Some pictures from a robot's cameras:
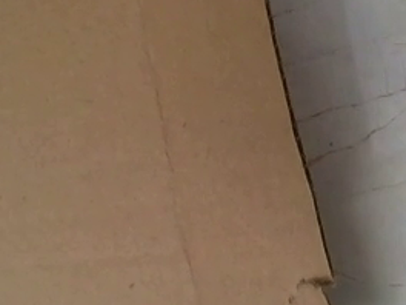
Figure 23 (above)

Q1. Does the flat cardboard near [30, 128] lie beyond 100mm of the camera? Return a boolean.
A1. True

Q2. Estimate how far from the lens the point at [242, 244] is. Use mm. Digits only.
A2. 161

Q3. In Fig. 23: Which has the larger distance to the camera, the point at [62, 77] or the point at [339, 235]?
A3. point at [62, 77]

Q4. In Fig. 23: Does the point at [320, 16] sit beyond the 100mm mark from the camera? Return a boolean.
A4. True

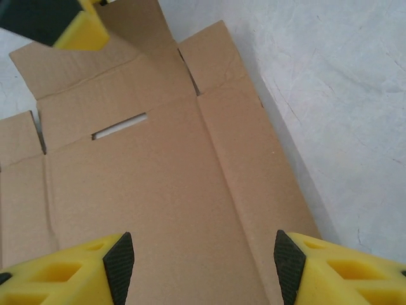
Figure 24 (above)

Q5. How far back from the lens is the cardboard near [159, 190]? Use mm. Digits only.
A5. 211

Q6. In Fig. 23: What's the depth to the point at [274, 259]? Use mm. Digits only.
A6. 156

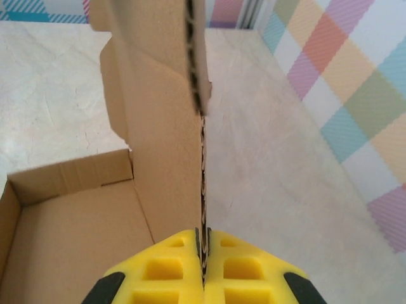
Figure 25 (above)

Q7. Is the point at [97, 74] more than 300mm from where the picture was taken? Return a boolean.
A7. True

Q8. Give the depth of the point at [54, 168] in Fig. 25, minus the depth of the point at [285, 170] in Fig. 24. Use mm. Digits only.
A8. 135

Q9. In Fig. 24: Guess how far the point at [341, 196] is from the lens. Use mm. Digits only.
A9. 180

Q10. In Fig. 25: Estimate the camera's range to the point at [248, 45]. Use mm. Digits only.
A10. 679

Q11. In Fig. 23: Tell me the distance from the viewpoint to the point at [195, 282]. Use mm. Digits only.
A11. 170

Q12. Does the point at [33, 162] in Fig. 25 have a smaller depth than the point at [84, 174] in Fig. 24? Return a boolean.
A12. False

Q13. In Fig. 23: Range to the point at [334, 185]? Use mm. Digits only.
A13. 147

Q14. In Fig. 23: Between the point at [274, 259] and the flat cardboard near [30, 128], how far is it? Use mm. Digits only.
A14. 89

